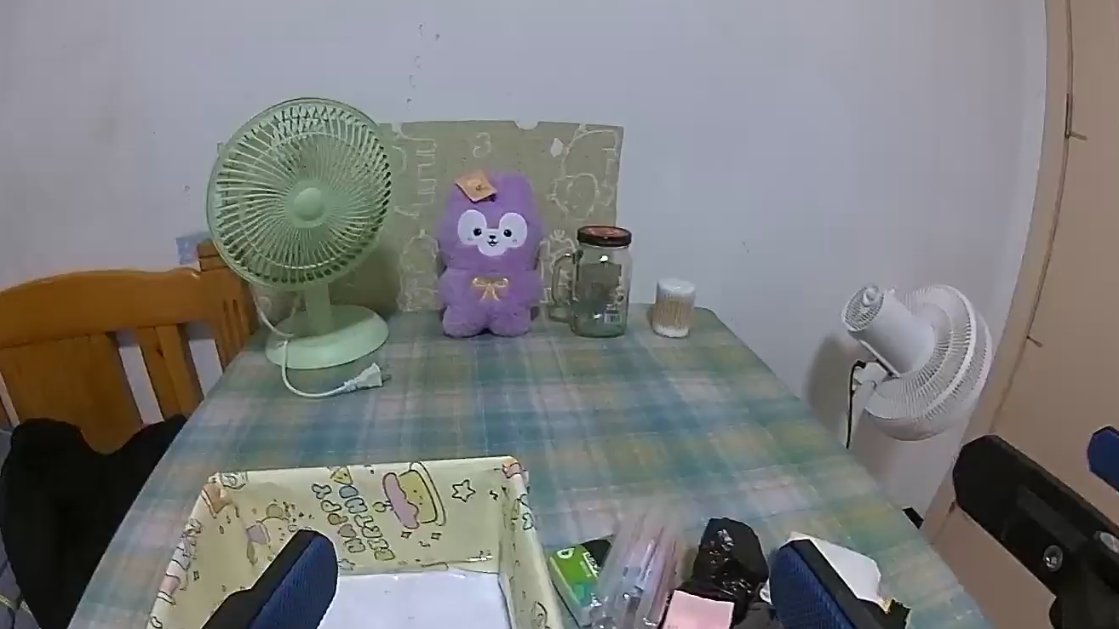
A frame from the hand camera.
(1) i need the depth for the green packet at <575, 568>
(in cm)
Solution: 33.0
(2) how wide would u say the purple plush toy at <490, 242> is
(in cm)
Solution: 13.0
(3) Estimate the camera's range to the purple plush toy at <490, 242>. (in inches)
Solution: 26.0
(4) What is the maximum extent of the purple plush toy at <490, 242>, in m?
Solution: 0.183
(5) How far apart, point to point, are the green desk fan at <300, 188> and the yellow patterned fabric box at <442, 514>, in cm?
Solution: 37.5
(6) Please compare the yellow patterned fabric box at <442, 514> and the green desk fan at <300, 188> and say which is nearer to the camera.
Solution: yellow patterned fabric box
